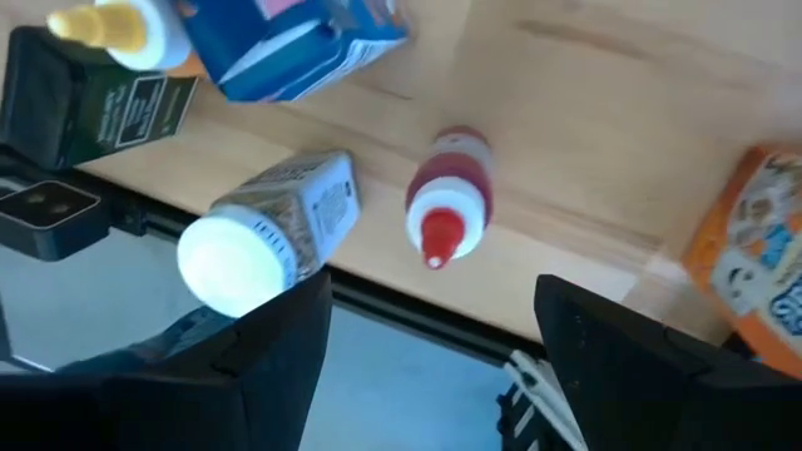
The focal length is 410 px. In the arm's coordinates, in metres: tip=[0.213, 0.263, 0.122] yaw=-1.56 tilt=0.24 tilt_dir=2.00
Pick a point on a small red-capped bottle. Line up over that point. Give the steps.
Small red-capped bottle: pixel (449, 193)
Where the gripper would land: (448, 248)
Error right in the picture ≈ -0.003 m
Error up in the picture ≈ 0.012 m
Picture right, in the arm's axes = (cos(yaw), sin(yaw)) = (cos(-1.56), sin(-1.56)) = (0.011, -1.000)
Picture up, in the arm's axes = (-sin(yaw), cos(yaw)) = (1.000, 0.011)
Move = error right * picture right + error up * picture up = -0.003 * (0.011, -1.000) + 0.012 * (1.000, 0.011) = (0.012, 0.003) m
New position = tip + move = (0.213, 0.263) + (0.012, 0.003) = (0.225, 0.266) m
Length of the move = sqrt(0.012^2 + 0.003^2) = 0.012 m
Lined up before moving (within 0.02 m)? 0.012 < 0.02, so yes
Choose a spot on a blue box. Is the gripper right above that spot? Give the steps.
Blue box: pixel (273, 55)
Where the gripper would land: (448, 248)
Error right in the picture ≈ -0.046 m
Error up in the picture ≈ 0.058 m
Picture right, in the arm's axes = (cos(yaw), sin(yaw)) = (cos(-1.56), sin(-1.56)) = (0.011, -1.000)
Picture up, in the arm's axes = (-sin(yaw), cos(yaw)) = (1.000, 0.011)
Move = error right * picture right + error up * picture up = -0.046 * (0.011, -1.000) + 0.058 * (1.000, 0.011) = (0.057, 0.047) m
New position = tip + move = (0.213, 0.263) + (0.057, 0.047) = (0.270, 0.310) m
Length of the move = sqrt(0.057^2 + 0.047^2) = 0.074 m
Lined up (within 0.02 m)? 0.074 >= 0.02, so no
